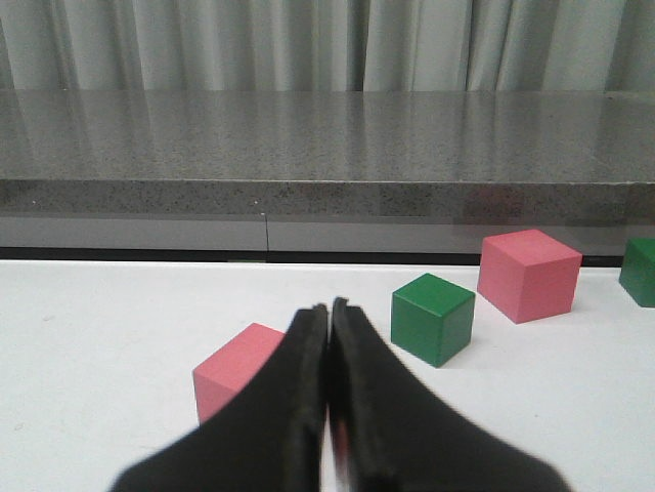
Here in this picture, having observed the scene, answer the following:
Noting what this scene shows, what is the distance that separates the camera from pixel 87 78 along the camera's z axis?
1109 mm

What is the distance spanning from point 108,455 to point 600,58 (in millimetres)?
1105

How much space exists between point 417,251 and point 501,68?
663 mm

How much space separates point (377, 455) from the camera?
64mm

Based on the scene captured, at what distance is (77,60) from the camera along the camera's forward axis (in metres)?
1.09

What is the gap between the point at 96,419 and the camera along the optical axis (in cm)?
35.6

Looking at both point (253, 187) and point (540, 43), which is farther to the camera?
point (540, 43)

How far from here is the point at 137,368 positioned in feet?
1.33

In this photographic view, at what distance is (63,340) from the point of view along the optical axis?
44.1 centimetres

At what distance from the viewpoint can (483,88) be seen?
1.06 m

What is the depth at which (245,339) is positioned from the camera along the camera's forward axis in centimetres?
34.3

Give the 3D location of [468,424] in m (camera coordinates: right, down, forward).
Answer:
(0.019, 0.028, 0.070)

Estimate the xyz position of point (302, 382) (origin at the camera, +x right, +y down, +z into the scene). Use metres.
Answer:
(-0.004, 0.026, 0.084)

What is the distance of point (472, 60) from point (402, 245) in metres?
0.66

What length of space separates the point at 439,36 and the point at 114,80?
719mm

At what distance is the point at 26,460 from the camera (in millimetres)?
324

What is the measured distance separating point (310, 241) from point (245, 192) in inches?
3.65

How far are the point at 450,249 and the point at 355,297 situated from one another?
0.13m

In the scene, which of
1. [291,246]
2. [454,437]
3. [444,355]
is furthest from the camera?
[291,246]

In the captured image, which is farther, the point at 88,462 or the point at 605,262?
the point at 605,262

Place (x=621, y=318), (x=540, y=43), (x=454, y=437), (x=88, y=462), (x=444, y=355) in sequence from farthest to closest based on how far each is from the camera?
1. (x=540, y=43)
2. (x=621, y=318)
3. (x=444, y=355)
4. (x=88, y=462)
5. (x=454, y=437)

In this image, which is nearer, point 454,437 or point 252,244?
point 454,437

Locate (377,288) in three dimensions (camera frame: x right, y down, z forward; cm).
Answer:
(4.9, 6.6, 50.8)
